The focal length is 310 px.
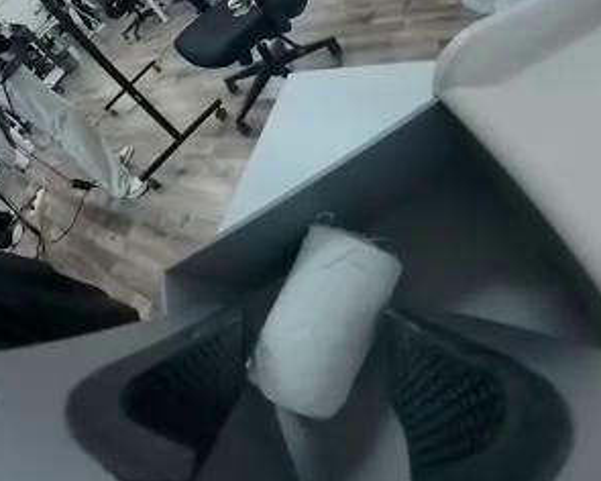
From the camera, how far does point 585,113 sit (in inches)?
2.30

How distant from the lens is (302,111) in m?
0.208

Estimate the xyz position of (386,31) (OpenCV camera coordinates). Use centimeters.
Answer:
(41.5, -98.3, 121.1)

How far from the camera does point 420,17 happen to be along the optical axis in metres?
1.155

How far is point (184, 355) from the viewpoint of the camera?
7.6cm

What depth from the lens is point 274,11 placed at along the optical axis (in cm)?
83.5

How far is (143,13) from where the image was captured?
104.83 inches

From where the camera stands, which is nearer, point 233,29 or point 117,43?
point 233,29

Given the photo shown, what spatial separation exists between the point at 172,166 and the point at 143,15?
8.838 feet

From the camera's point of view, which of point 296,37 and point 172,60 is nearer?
point 296,37

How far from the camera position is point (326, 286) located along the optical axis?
0.098 meters

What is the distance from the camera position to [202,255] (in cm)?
11.9

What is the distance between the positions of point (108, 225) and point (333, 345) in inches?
69.43

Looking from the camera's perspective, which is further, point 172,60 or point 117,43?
point 117,43

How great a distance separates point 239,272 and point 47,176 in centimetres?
293.3

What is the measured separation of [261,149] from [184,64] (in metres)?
2.216

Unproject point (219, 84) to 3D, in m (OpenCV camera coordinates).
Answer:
(-0.489, -0.880, 1.599)

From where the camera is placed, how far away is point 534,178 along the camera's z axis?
0.207 feet

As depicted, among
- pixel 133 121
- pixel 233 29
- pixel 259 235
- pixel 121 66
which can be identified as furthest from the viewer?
pixel 121 66

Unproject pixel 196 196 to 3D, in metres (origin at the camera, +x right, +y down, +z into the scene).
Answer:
(-0.460, -0.180, 1.326)

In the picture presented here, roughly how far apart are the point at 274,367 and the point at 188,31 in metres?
1.428

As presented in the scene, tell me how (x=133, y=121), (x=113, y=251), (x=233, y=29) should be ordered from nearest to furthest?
(x=233, y=29) → (x=113, y=251) → (x=133, y=121)

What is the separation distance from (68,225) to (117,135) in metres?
0.697
